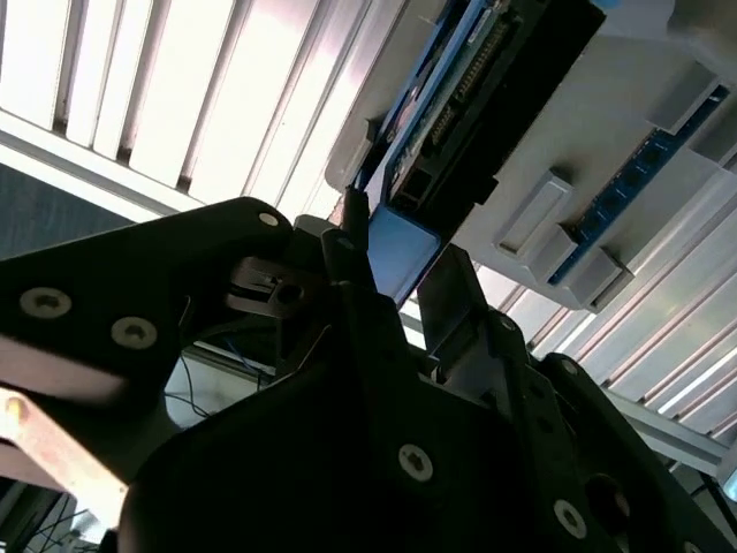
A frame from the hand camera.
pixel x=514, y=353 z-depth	10.6 cm
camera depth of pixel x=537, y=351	35.4 cm
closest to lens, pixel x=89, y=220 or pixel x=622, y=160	pixel x=622, y=160
